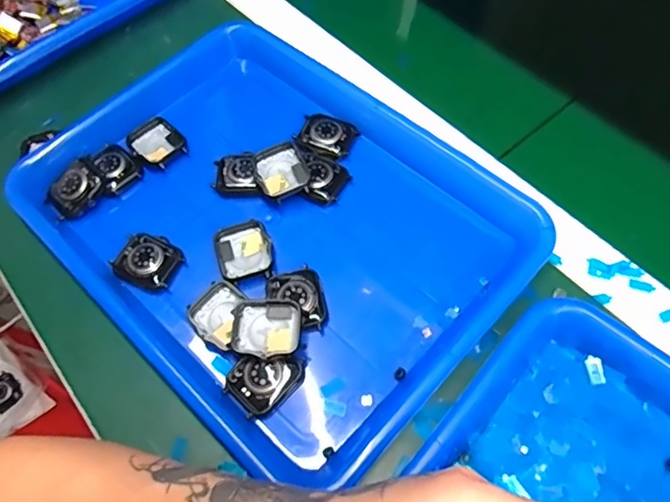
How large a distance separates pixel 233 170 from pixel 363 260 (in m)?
0.121

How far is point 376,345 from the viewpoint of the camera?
0.342 meters

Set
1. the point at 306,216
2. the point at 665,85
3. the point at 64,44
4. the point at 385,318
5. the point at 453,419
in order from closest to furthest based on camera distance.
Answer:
the point at 453,419, the point at 385,318, the point at 306,216, the point at 64,44, the point at 665,85

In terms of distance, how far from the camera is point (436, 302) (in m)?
0.358

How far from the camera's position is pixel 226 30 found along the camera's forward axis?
45.0cm

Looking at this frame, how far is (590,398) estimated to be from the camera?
32.0 centimetres

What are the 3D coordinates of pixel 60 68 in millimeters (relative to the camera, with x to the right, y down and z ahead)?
(-252, -168, 477)

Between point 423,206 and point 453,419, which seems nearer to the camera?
point 453,419

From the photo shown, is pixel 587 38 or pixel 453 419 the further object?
pixel 587 38

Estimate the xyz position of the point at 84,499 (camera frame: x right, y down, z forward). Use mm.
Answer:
(-123, 122, 255)

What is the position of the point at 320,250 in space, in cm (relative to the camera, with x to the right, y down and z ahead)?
(-1.0, 0.0, 37.9)

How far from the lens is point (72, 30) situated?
45.8 cm

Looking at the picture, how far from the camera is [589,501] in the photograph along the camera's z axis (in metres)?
0.292

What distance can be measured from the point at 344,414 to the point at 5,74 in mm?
397

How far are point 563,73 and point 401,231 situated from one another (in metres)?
0.851

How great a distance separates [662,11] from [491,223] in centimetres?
83.9

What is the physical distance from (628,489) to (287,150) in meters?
0.303

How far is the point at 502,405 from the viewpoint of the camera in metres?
0.319

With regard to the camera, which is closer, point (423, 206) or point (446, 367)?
point (446, 367)

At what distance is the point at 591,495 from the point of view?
0.964ft

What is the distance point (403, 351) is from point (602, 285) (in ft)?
0.471

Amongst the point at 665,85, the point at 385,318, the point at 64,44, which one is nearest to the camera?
the point at 385,318

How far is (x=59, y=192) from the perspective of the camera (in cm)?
39.4
